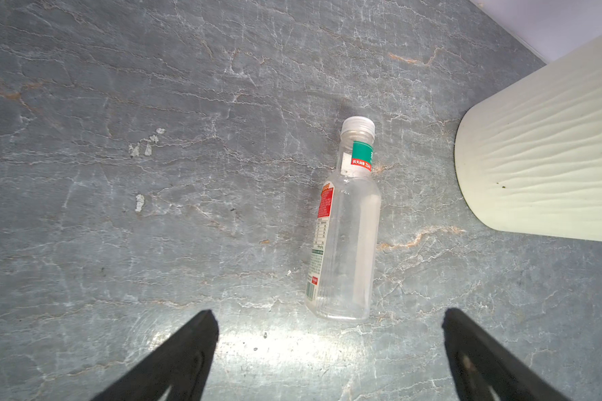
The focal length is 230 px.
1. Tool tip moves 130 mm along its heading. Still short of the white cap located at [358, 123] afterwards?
Yes
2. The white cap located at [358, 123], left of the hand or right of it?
Right
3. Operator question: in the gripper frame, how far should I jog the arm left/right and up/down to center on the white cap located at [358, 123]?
Right 42 mm / up 38 mm
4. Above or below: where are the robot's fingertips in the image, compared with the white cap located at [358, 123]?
Below
